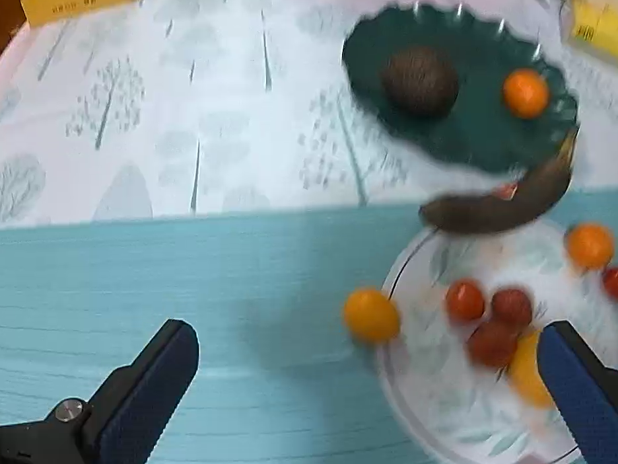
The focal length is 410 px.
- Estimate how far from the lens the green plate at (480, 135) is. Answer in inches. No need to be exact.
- Roughly 14in from the viewpoint.
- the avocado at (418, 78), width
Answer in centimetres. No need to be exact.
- Something like 6cm.
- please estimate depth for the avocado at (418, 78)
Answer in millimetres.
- That's 304mm.
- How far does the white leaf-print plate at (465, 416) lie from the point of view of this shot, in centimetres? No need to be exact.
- It's 23cm away.
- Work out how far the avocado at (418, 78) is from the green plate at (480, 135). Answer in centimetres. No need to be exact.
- ~8cm
